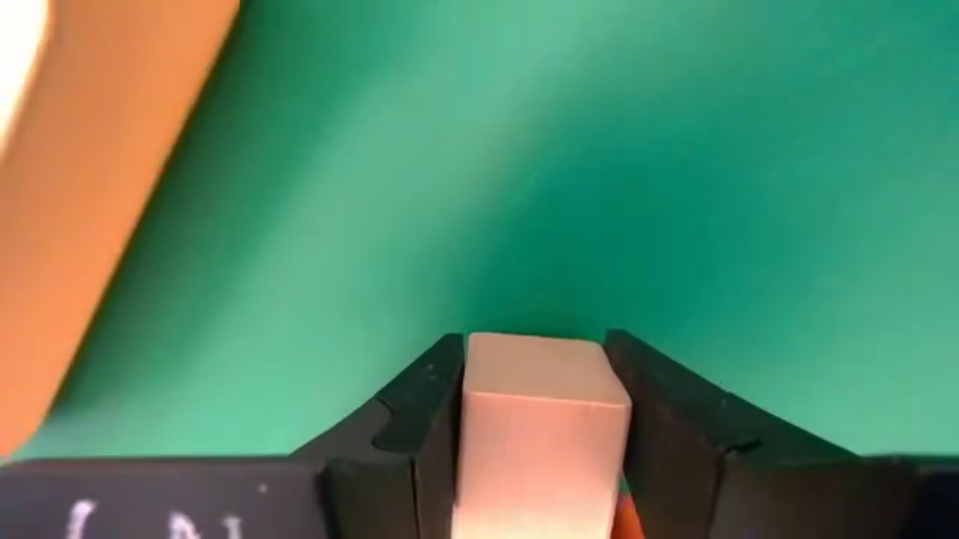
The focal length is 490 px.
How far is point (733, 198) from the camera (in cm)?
11.2
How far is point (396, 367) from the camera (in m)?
0.125
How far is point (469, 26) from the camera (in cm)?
10.9
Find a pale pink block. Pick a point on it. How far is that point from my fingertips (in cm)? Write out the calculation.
Where the fingertips would meet: at (528, 358), depth: about 11.0 cm
Pale pink block: at (535, 434), depth: about 7.9 cm
Forward = object depth - fingertip depth = 7.9 - 11.0 = -3.1 cm
Right of the fingertips: about -0.2 cm
Down from the fingertips: about 0.7 cm
Total distance = sqrt(forward^2 + right^2 + down^2) = sqrt((-3.1)^2 + (-0.2)^2 + 0.7^2) = 3.2 cm
